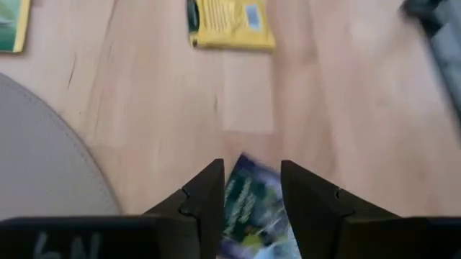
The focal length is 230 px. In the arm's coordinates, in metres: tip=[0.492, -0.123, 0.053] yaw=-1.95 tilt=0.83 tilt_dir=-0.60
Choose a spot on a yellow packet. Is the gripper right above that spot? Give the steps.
Yellow packet: pixel (227, 21)
Spot straight below the gripper: (230, 194)
Gap right in the picture ~ -0.005 m
Gap up in the picture ~ 0.151 m
Picture right, in the arm's axes = (cos(yaw), sin(yaw)) = (cos(-1.95), sin(-1.95)) = (-0.370, -0.929)
Picture up, in the arm's axes = (-sin(yaw), cos(yaw)) = (0.929, -0.370)
Move = gap right * picture right + gap up * picture up = -0.005 * (-0.370, -0.929) + 0.151 * (0.929, -0.370) = (0.142, -0.051) m
Target = tip + move = (0.492, -0.123) + (0.142, -0.051) = (0.634, -0.174) m
Length of the move = sqrt(0.142**2 + (-0.051)**2) = 0.151 m
Lined up (within 0.02 m)? 0.151 >= 0.02, so no
